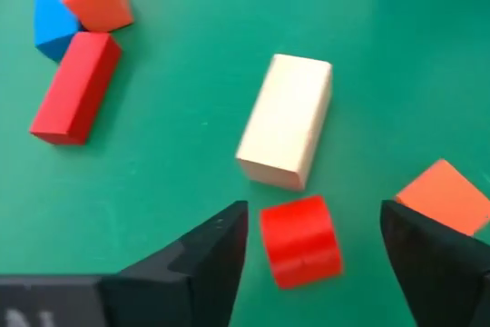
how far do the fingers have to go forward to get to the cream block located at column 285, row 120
I'd say 3.8 cm.

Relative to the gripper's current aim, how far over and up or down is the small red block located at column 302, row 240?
Translate 0.4 cm left and 1.5 cm down.

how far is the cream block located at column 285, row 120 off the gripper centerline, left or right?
About 1.1 cm left, I think.

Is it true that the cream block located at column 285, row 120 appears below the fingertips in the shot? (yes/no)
No.

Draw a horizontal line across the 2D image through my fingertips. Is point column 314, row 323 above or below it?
In the 2D image, point column 314, row 323 is below the fingertips.

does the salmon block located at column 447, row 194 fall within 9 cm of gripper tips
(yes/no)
yes

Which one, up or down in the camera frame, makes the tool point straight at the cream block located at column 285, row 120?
It's up.

